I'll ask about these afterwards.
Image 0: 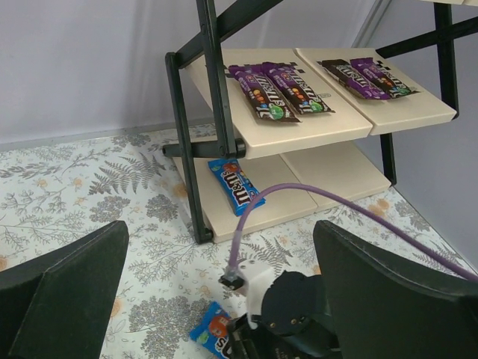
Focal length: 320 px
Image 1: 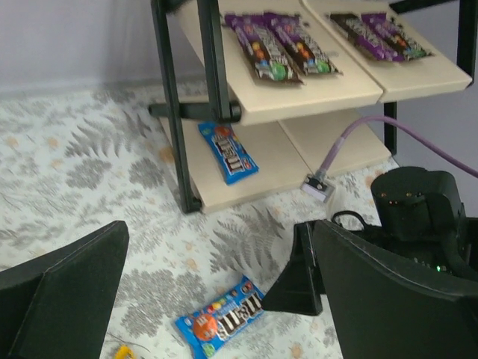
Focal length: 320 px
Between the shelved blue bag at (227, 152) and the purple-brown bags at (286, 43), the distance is 20 centimeters.
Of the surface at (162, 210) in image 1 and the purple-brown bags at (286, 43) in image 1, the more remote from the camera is the surface at (162, 210) in image 1.
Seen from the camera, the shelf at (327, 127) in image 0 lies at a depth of 47 centimeters.
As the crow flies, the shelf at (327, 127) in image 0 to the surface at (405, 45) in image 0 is 37 centimeters.
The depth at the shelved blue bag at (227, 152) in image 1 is 55 centimeters.
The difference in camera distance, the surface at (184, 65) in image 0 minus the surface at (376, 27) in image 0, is -33 centimeters.
